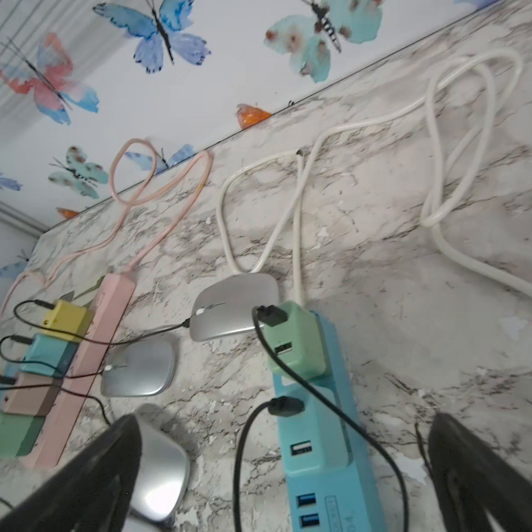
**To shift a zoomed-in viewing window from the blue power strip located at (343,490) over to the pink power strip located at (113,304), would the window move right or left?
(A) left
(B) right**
(A)

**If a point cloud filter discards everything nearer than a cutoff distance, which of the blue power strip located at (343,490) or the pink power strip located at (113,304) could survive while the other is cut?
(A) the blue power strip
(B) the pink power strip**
(B)

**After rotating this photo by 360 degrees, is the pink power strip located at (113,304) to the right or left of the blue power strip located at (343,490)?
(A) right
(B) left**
(B)

